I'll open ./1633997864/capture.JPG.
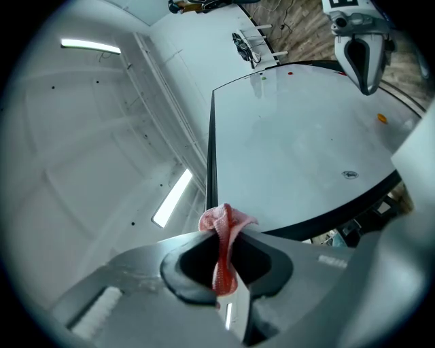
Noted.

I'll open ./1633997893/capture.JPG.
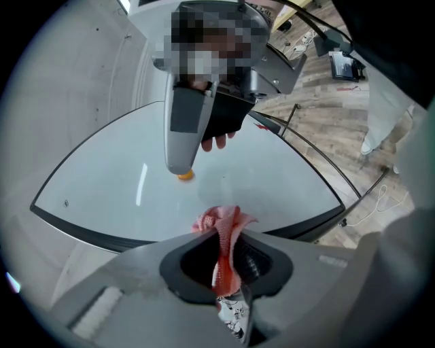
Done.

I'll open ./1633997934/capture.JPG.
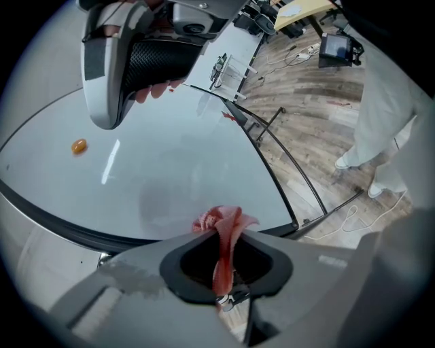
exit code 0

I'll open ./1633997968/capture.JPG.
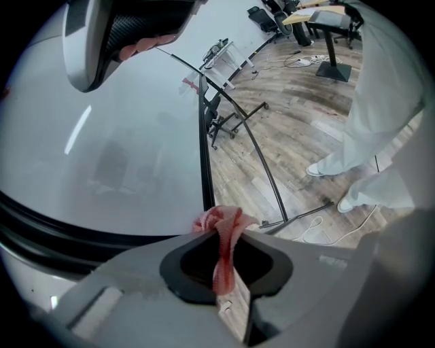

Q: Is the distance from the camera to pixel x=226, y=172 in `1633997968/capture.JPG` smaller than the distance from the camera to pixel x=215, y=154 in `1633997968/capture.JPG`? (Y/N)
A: Y
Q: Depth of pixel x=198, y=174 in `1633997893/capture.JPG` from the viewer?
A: Somewhere near 17.9 cm.
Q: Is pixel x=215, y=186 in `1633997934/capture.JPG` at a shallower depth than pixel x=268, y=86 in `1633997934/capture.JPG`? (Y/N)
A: Y
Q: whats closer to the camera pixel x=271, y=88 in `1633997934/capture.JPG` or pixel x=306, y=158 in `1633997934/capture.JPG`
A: Closer: pixel x=306, y=158 in `1633997934/capture.JPG`
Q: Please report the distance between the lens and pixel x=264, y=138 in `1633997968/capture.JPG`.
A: About 97.5 cm from the camera.
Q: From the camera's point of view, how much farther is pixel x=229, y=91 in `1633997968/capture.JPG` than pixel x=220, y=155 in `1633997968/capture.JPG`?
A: Just about 35.2 cm.
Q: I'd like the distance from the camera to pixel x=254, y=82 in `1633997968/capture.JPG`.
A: It's 131.3 cm away.
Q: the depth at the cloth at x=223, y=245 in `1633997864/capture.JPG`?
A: About 8.5 cm.
